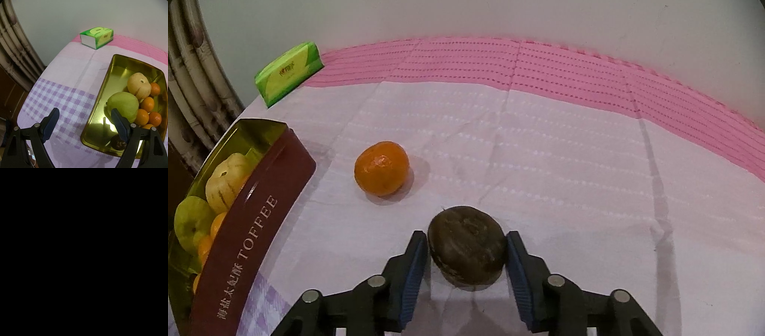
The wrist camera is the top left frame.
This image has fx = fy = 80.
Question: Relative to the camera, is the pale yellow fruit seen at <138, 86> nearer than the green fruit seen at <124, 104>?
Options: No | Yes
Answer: No

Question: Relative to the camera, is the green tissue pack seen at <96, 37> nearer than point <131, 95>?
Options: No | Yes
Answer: No

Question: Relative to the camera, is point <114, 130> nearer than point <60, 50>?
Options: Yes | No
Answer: Yes

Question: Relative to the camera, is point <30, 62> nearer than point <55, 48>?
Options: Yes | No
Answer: No

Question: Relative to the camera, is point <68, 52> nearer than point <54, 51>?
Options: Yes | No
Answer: Yes

